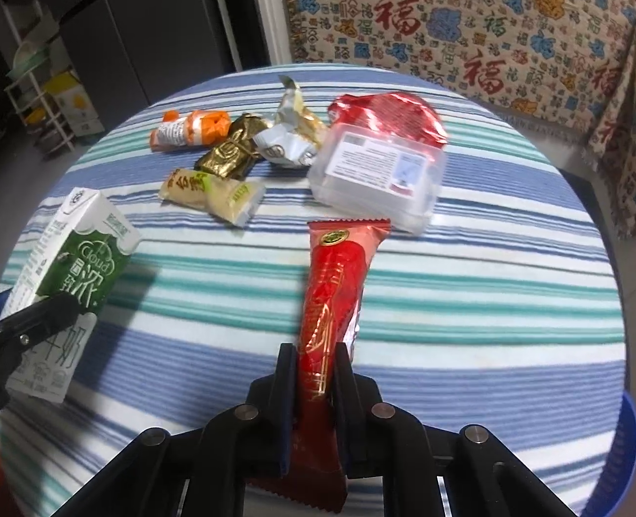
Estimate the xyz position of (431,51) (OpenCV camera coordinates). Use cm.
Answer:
(30.5, -55.6, 62.6)

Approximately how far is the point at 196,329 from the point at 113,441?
99 mm

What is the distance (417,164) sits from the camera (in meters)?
0.191

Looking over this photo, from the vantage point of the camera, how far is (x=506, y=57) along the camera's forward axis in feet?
1.796

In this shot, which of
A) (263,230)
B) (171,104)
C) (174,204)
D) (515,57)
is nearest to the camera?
(263,230)

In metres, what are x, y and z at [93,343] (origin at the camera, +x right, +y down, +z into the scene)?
(-0.169, 0.062, 0.175)

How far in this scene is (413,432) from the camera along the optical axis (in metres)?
0.065

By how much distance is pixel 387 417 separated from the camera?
0.072m

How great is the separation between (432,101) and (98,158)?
17.66 inches

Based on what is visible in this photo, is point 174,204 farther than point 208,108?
No

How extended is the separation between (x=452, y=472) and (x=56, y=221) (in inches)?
8.11

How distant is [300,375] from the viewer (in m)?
0.101

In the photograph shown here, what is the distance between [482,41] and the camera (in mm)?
543

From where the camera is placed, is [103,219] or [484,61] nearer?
[103,219]

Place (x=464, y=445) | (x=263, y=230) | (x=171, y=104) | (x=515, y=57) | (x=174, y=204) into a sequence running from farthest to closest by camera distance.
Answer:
(x=515, y=57)
(x=171, y=104)
(x=174, y=204)
(x=263, y=230)
(x=464, y=445)

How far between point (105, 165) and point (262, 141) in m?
0.255

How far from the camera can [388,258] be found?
0.201 metres

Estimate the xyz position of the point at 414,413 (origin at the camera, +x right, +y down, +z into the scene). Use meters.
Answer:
(0.054, 0.084, 0.144)

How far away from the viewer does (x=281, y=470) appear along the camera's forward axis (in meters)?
0.061

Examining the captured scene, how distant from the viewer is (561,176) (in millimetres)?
246

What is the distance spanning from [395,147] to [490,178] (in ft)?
0.377

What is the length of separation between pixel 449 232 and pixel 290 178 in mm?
136

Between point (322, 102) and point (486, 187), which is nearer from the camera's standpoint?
point (486, 187)
